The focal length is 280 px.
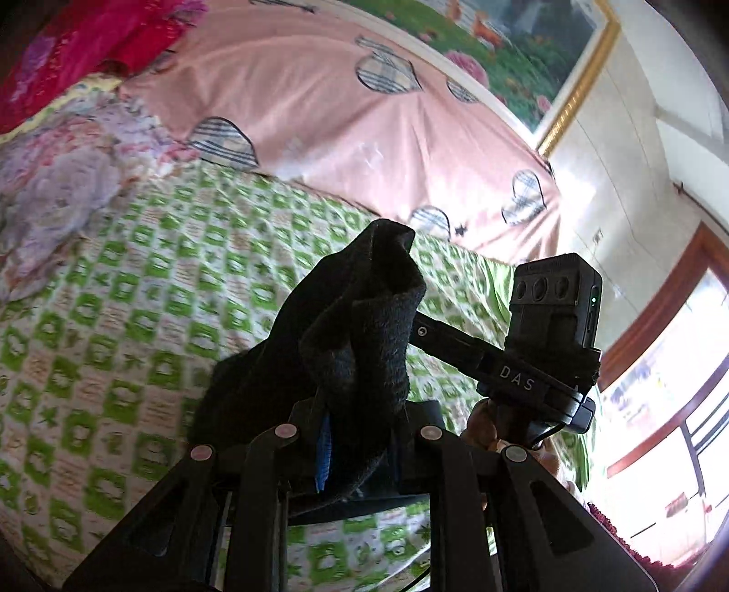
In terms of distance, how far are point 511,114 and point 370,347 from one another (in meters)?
1.041

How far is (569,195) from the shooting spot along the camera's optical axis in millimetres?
943

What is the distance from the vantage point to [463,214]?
0.720 metres

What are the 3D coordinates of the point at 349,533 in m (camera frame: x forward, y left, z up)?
(0.204, 0.009, -0.218)

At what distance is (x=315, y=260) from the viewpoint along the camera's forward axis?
0.477 m

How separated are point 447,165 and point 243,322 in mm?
597

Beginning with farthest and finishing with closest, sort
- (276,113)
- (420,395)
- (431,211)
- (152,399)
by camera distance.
(431,211) → (276,113) → (420,395) → (152,399)

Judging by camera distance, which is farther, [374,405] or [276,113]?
[276,113]

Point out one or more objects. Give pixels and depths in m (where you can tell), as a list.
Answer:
- window (674, 401)
- floral pillow (50, 191)
- dark pants (346, 328): 0.092 m
- green-and-white checked bedspread (136, 292): 0.260 m
- pink quilt (346, 114): 0.469 m

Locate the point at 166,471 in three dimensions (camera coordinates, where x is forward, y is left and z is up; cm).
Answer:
(16.6, 16.2, -14.0)

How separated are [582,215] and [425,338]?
153.8cm

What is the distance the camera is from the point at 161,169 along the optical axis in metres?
0.379

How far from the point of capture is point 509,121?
0.705m

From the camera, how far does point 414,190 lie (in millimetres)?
630

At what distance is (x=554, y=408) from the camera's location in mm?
109

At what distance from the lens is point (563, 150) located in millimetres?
775

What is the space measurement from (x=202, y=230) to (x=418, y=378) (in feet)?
1.317

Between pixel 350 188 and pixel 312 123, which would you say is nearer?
pixel 312 123
